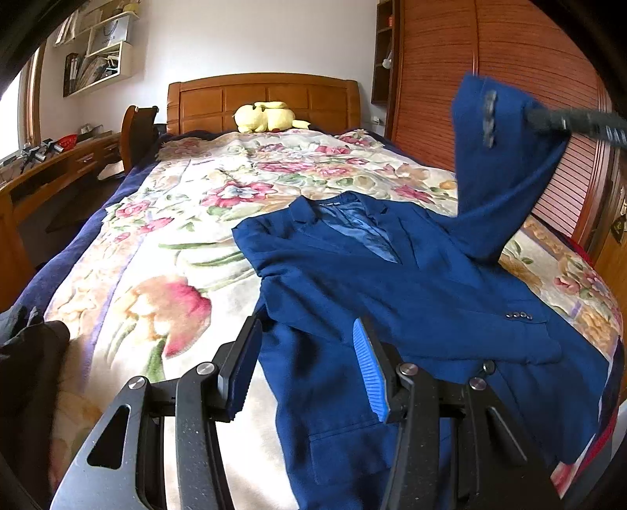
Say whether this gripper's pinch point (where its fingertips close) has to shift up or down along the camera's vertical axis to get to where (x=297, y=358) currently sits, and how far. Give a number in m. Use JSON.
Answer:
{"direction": "down", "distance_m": 0.052}

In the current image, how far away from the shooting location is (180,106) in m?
1.23

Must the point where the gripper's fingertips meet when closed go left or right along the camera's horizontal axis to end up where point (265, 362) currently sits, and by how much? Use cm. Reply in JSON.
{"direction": "left", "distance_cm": 4.0}

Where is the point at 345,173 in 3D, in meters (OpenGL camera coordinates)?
(0.133, 0.309, -0.790)

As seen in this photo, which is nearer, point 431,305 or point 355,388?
point 355,388

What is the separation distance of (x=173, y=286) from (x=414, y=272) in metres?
0.35

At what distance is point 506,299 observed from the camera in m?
0.27

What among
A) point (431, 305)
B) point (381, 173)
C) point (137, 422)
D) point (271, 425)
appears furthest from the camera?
point (381, 173)

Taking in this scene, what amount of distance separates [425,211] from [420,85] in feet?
3.76

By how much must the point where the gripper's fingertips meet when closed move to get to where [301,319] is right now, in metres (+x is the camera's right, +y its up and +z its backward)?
(-0.006, -0.024, -0.116)

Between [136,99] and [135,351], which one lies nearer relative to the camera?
[135,351]

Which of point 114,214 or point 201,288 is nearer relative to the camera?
point 201,288

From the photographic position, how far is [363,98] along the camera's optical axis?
1.60 m

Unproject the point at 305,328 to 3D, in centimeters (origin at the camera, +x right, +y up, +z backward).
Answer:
(-0.2, -6.7, -24.0)

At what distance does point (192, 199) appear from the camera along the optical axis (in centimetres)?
58.2

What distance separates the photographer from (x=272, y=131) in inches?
51.32

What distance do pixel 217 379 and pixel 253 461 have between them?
13.8cm

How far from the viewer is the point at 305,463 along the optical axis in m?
0.13

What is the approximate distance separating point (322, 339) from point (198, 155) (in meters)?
1.14

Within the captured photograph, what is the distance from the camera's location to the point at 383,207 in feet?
1.67

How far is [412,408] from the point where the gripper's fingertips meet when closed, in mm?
81

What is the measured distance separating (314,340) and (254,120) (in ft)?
4.58

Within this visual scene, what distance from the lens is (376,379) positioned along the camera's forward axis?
7.5 centimetres

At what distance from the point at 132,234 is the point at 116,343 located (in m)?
0.31

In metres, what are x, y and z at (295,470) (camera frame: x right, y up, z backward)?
(-0.008, -0.151, -0.127)

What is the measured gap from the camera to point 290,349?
0.21 metres

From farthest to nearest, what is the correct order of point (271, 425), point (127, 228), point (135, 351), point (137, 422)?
point (127, 228) → point (135, 351) → point (271, 425) → point (137, 422)
